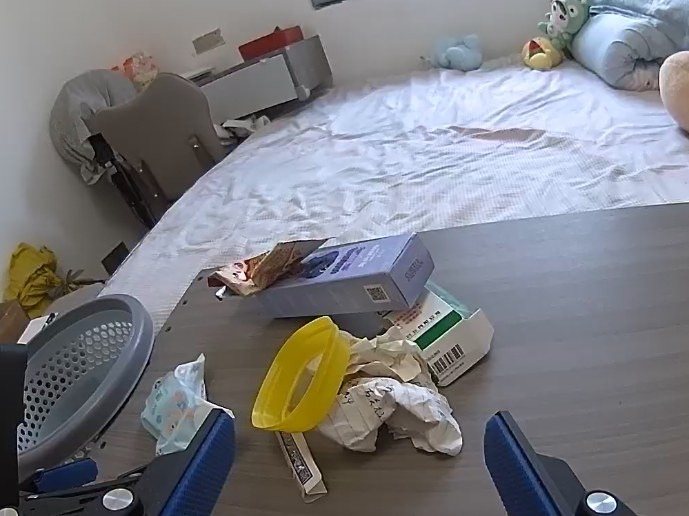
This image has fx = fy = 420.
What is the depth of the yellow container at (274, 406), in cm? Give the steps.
Physical size ≈ 7.1 cm
Edges: (280, 431), (331, 320)
Size in the image = √((331 - 280)² + (431 - 320)²) = 122 px
Depth = focal length · physical size / size in the image = 420 · 7.1 / 122 = 24.4 cm
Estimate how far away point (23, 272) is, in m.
1.166
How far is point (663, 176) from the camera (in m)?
0.535
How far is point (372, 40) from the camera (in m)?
1.559
